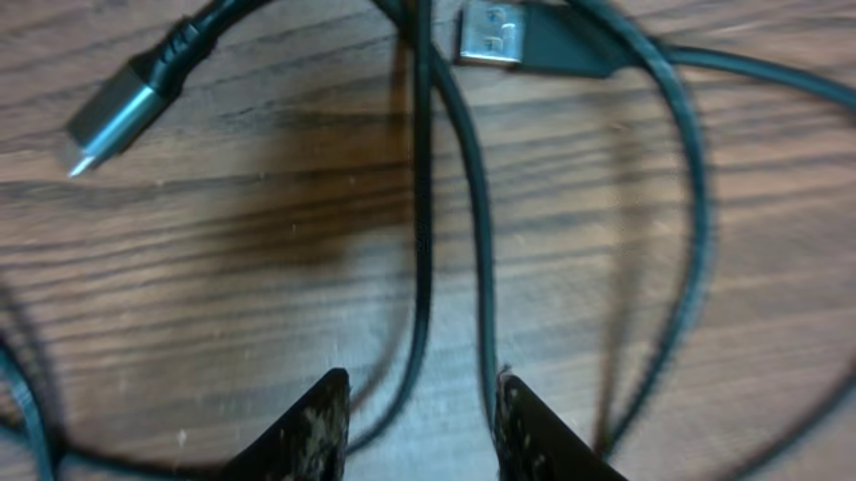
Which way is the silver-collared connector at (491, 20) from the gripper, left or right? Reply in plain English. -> With the gripper as reference, the silver-collared connector at (491, 20) sits to the right.
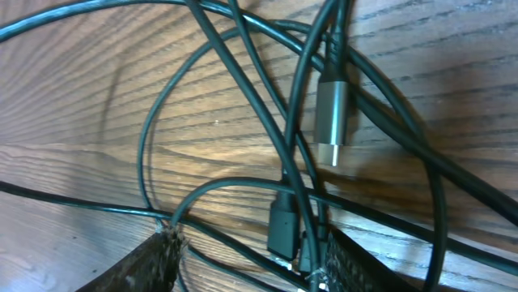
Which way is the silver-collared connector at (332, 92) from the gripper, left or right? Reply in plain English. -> With the gripper as reference, the silver-collared connector at (332, 92) sits to the right.
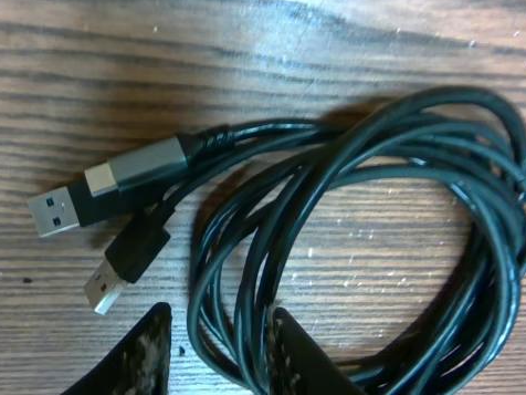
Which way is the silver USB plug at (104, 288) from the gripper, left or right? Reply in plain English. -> With the gripper as reference, the silver USB plug at (104, 288) sits to the left.
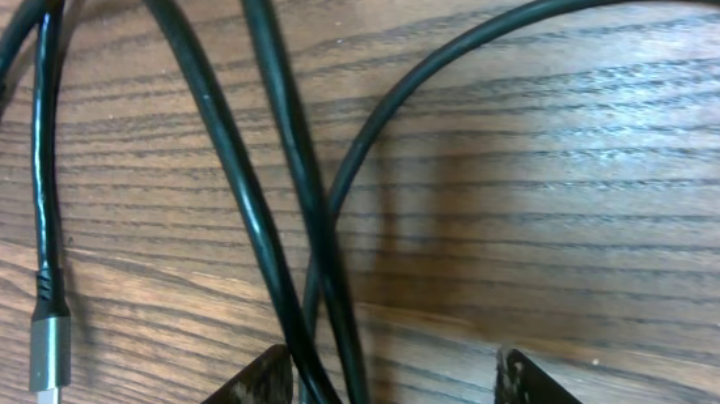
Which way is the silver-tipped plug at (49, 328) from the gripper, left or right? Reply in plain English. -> With the gripper as reference, the silver-tipped plug at (49, 328) sits to the left.
